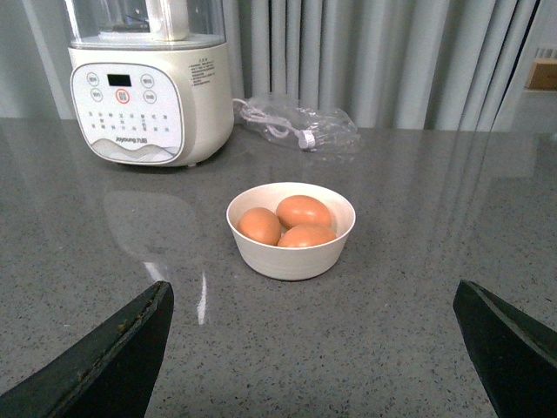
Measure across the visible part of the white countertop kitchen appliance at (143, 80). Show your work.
Physical size ≈ 20.8 cm
Endpoints: (71, 86), (228, 75)
Size in the image = √((228 − 71)² + (86 − 75)²) = 157 px
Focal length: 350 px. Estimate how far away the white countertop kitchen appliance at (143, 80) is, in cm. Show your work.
Distance from the camera = focal length × physical size ÷ size in the image = 350 × 20.8 ÷ 157 = 46.4 cm
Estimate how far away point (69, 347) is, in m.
0.248
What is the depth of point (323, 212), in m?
0.341
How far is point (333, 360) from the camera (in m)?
0.241
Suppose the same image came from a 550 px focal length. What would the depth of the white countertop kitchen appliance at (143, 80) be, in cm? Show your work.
Distance from the camera = focal length × physical size ÷ size in the image = 550 × 20.8 ÷ 157 = 72.9 cm
